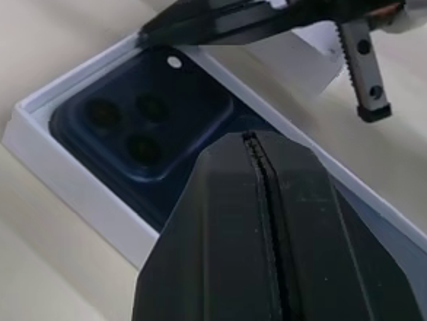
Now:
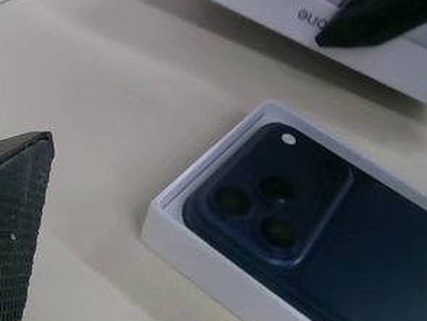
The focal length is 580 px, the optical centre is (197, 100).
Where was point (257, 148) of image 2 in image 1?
[141, 65]
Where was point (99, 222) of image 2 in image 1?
out of view
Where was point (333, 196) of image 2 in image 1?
[207, 122]
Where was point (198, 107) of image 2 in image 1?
[91, 20]
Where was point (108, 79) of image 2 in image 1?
out of view
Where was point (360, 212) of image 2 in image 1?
hidden
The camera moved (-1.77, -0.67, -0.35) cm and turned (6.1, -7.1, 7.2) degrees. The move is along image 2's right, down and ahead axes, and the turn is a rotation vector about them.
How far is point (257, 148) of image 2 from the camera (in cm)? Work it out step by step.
In image 1: (141, 65)
Lens distortion: small
Corrected for the turn = (141, 65) rotated by (-6.1, 7.1, -7.2) degrees = (213, 130)
Parallax in x = 213 - 257 = -44 px
Pixels from centre = 213 - 197 = 16 px
Depth = (focal length * move right - pixels from centre * move ahead) / parallax = (580 * (-1.77) - 16 * (-0.35)) / (-44) = (-1026.6 - (-5.6)) / (-44) = -1021 / (-44) = 23.2 cm
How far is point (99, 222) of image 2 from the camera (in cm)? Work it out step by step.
In image 1: out of view, so can't triangulate
Depth ≈ 20.1 cm
